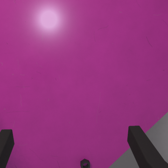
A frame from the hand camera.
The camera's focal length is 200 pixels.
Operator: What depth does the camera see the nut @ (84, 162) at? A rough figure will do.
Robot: about 42 cm
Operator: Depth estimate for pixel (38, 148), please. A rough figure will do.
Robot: about 41 cm
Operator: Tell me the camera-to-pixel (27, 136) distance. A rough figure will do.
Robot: about 40 cm
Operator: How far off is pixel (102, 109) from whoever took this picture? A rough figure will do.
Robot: about 42 cm
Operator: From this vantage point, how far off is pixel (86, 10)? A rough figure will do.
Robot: about 38 cm
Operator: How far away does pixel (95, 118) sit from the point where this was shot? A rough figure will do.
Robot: about 42 cm
